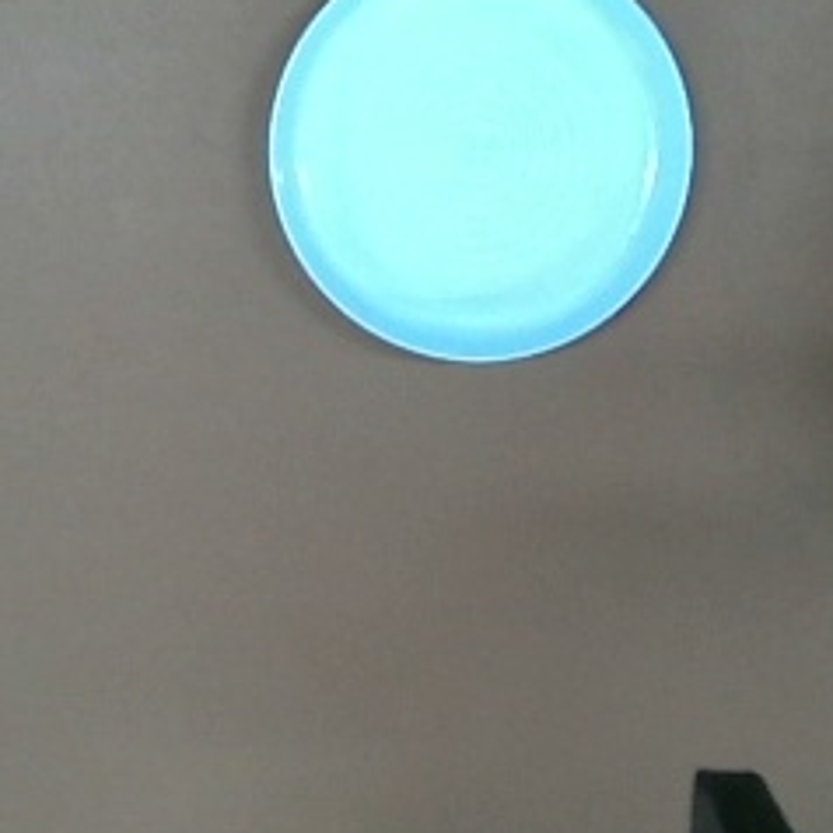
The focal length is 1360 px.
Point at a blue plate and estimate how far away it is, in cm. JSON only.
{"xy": [484, 110], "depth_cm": 60.8}
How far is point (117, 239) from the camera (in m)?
0.618
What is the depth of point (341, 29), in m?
0.598
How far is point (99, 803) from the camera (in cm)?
64.8
